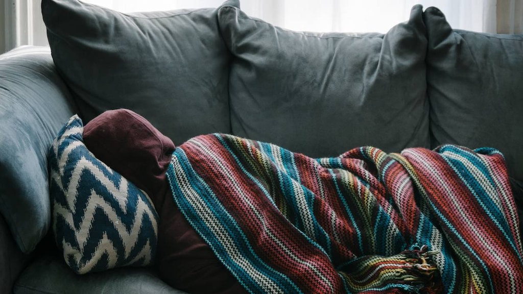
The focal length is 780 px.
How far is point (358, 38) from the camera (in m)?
3.110
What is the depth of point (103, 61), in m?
2.794
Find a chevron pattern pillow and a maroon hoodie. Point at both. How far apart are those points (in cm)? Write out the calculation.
Chevron pattern pillow: pixel (97, 209), depth ~ 218.4 cm
Maroon hoodie: pixel (149, 176), depth ~ 236.9 cm
Difference across the image ~ 14.7 cm
Depth difference = 236.9 - 218.4 = 18.5 cm
Straight-line distance = sqrt(difference across the image**2 + depth difference**2) = sqrt(14.7**2 + 18.5**2) = 23.6 cm
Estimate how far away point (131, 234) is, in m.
2.200
